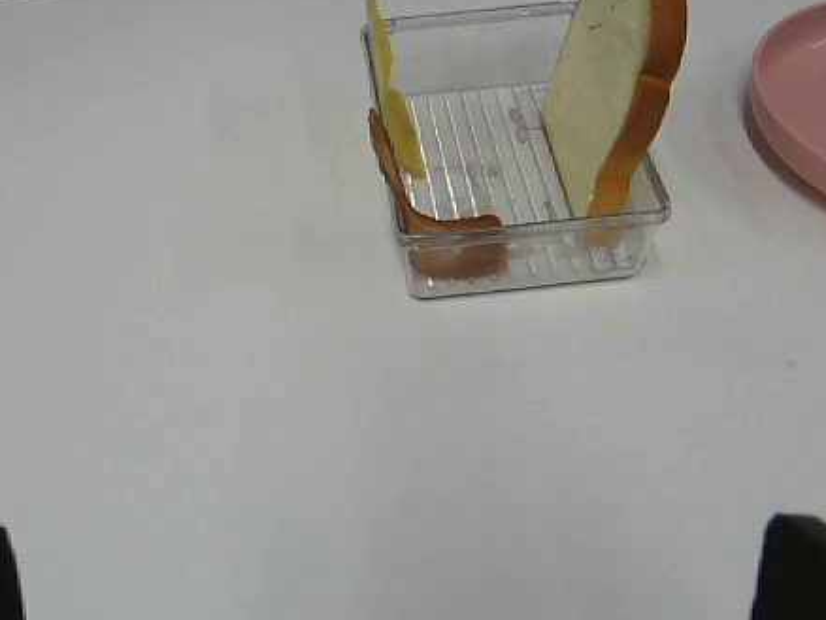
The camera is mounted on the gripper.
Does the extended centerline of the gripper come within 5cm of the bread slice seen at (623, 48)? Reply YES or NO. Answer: NO.
